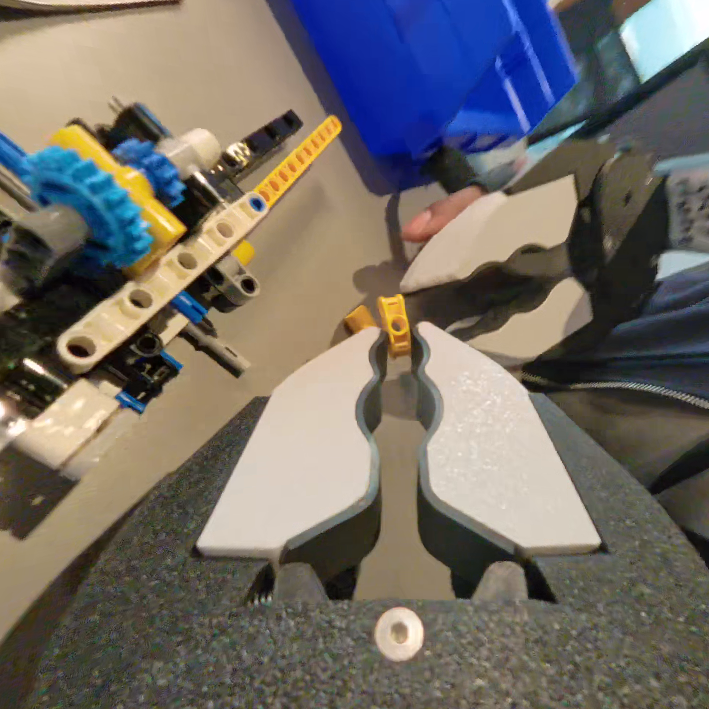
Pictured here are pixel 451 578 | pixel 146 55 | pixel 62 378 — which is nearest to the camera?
pixel 62 378

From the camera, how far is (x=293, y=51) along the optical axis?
233 mm

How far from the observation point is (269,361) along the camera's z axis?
0.528ft

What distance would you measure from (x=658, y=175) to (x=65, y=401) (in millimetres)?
247

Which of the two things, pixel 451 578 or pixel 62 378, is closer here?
pixel 62 378

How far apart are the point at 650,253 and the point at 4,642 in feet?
0.886

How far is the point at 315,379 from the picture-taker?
0.337 feet

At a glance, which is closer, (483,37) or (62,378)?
(62,378)

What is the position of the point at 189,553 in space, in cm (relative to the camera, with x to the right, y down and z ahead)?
(-2.5, 3.1, 6.6)

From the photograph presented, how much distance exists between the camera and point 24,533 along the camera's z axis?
0.338 ft

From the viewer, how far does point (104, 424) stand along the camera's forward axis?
0.086 m

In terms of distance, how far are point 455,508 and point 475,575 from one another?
0.043 feet

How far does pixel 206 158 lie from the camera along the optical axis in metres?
0.101

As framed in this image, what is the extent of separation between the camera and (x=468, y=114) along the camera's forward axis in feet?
0.834

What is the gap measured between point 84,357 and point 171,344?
1.80 inches

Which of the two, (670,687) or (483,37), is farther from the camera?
(483,37)

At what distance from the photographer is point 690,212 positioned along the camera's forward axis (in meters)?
0.176

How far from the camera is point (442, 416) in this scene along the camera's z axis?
0.087 m

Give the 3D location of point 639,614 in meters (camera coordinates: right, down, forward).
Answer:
(0.039, 0.036, 0.050)

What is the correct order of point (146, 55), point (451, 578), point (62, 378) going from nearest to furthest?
point (62, 378) < point (146, 55) < point (451, 578)

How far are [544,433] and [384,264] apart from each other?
6.67 inches

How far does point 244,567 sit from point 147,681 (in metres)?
0.017

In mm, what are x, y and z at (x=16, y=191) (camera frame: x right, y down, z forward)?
(-90, -44, 123)
